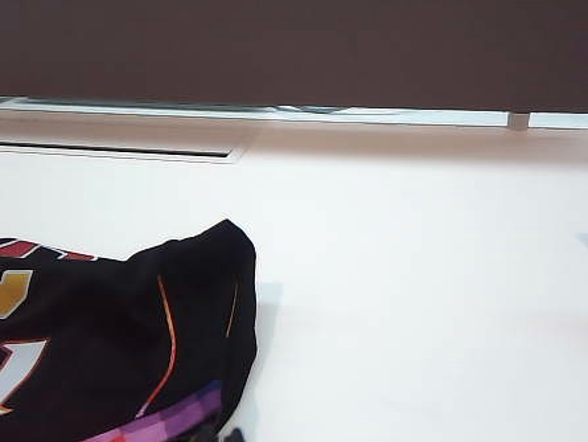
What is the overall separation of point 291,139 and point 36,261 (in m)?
0.364

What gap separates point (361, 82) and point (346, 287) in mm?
345

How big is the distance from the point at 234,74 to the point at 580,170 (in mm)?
394

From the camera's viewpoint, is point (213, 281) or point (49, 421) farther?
point (213, 281)

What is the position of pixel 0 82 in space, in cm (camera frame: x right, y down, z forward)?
(-39.2, -18.5, 79.9)

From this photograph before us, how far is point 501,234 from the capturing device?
1.587 feet

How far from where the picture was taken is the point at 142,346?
1.172 feet

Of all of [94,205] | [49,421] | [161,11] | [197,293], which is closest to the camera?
[49,421]

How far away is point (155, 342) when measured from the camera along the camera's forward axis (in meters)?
0.358

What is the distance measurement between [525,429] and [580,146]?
433mm

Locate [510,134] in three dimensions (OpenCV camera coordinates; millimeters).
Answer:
(246, -98, 690)

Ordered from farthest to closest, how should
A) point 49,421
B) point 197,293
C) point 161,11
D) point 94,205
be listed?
1. point 161,11
2. point 94,205
3. point 197,293
4. point 49,421

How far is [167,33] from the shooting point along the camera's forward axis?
0.713 m

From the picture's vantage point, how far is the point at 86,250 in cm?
47.8

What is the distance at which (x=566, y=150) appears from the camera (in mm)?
640

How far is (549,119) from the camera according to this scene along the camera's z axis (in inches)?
28.51

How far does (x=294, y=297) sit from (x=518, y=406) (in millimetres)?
157

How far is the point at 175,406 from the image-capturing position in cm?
29.2

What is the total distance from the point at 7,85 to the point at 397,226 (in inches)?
23.12

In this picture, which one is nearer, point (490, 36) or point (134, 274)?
point (134, 274)

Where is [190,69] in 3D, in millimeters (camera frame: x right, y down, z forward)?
(-126, -185, 731)

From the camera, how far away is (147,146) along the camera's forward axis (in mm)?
688

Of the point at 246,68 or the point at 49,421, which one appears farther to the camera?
the point at 246,68
